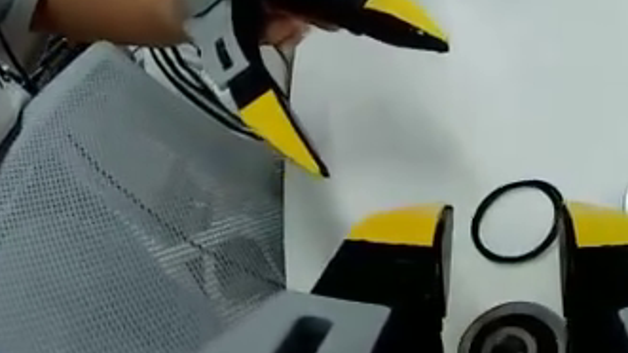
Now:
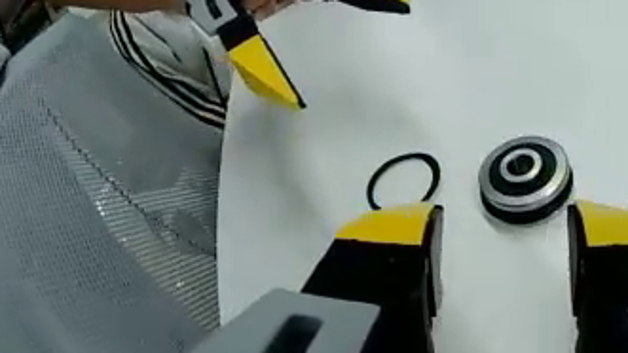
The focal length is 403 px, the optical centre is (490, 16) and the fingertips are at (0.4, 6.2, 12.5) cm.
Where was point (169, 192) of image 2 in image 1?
[228, 226]
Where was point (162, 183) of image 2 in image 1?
[219, 216]
